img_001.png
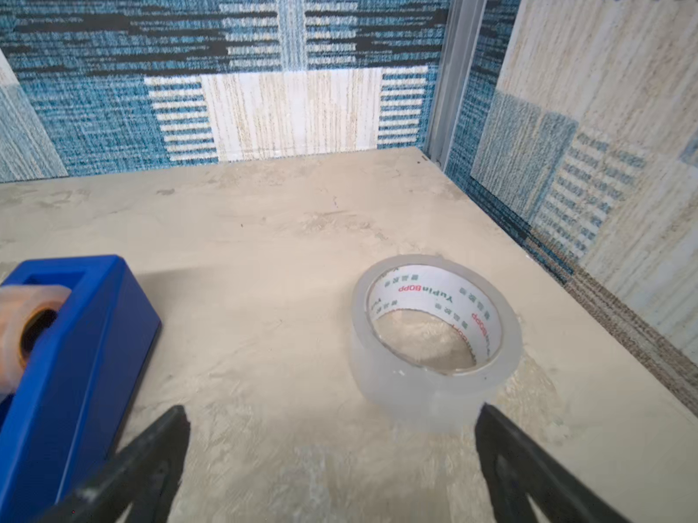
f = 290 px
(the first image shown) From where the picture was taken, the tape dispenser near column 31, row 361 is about 0.123 metres away.
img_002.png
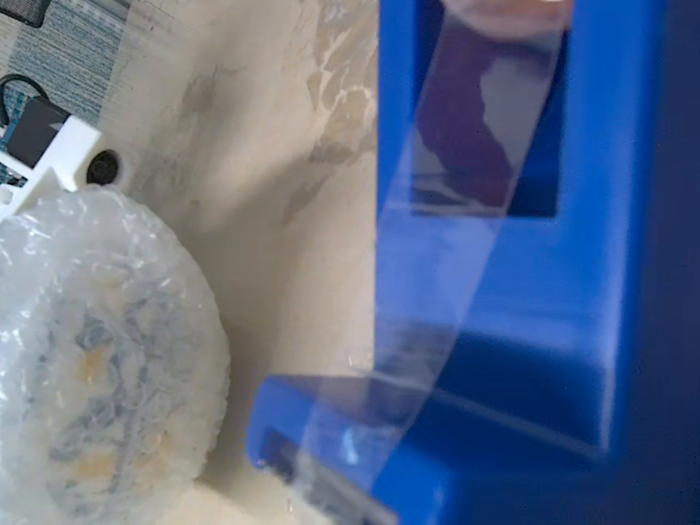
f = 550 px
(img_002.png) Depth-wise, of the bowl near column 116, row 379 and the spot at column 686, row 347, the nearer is the spot at column 686, row 347.
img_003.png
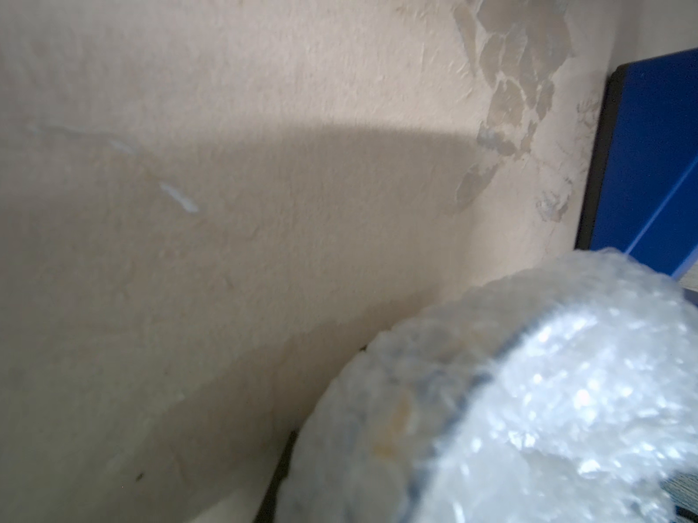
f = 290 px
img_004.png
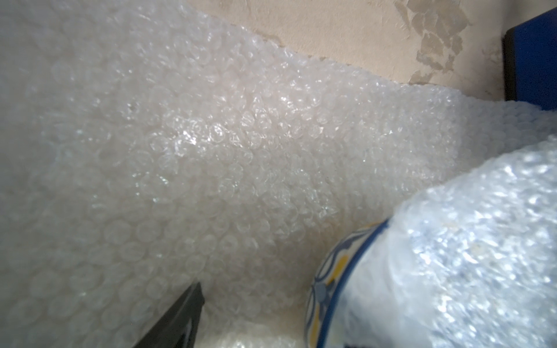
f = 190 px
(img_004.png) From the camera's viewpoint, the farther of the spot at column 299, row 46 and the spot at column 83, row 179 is the spot at column 299, row 46.
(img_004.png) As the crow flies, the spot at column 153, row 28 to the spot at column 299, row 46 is 0.079 metres.
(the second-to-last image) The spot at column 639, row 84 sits 0.187 metres from the camera.
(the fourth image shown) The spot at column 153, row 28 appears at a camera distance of 0.094 metres.
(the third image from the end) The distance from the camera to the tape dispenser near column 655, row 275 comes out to 0.063 metres.
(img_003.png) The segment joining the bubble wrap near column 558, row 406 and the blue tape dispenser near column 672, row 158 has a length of 0.195 metres.
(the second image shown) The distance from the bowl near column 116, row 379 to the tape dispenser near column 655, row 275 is 0.168 metres.
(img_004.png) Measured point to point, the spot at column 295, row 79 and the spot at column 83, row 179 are 0.115 metres apart.
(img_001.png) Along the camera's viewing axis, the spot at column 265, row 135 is 0.446 metres out.
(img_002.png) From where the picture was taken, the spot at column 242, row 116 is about 0.333 metres away.
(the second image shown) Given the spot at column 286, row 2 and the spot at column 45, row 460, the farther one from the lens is the spot at column 286, row 2.
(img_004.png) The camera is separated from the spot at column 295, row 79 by 0.117 metres.
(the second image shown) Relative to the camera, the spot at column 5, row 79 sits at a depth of 0.767 metres.
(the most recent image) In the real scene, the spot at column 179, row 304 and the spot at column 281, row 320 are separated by 0.059 metres, point to point.
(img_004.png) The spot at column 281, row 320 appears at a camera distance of 0.108 metres.
